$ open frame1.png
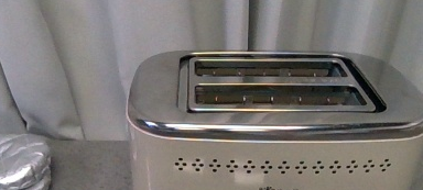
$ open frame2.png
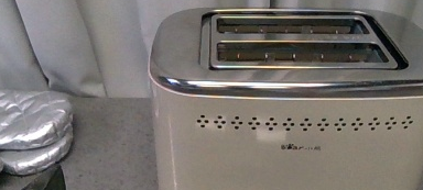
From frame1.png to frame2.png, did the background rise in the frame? Yes.
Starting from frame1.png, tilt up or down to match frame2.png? Down.
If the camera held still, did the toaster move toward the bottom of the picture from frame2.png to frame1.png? Yes.
